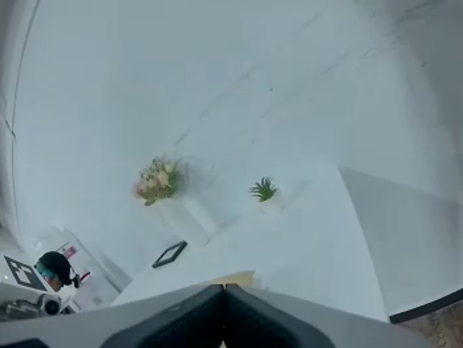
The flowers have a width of 0.166 m.
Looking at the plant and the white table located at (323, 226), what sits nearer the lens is the white table.
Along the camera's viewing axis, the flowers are 0.581 m out.
